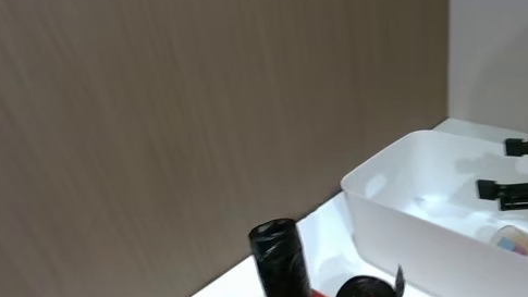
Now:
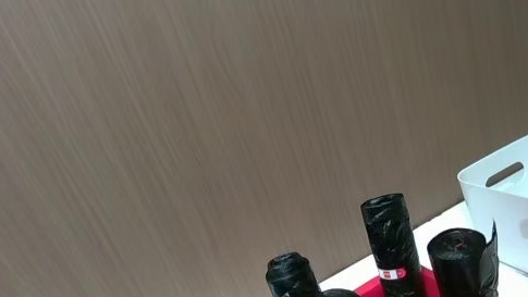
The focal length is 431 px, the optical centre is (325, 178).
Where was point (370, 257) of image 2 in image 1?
[246, 263]
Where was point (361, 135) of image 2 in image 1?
[238, 135]
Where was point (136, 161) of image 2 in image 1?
out of view
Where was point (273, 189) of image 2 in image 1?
[135, 203]
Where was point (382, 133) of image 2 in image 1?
[260, 132]
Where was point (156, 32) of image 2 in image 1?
out of view
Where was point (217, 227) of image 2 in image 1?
[61, 256]
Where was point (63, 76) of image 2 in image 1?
out of view
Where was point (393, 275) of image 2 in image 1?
out of view
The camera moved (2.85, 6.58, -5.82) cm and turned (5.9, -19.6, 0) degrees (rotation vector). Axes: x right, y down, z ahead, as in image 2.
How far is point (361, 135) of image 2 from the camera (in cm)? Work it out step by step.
Same point in image 1: (238, 135)
Lens distortion: small
Without the rotation = (238, 135) rotated by (-5.9, 19.6, 0) degrees = (387, 180)
Disparity in y = 180 - 135 = 45 px
Pixels from centre = 180 - 178 = 2 px
Depth = (focal length × move down - pixels from centre × move ahead) / disparity = (431 × 6.58 - 2 × (-5.82)) / 45 = (2835.98 - (-11.64)) / 45 = 2847.62 / 45 = 63.3 cm
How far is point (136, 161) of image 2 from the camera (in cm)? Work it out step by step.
Same point in image 1: out of view, so can't triangulate
Depth ≈ 49.5 cm
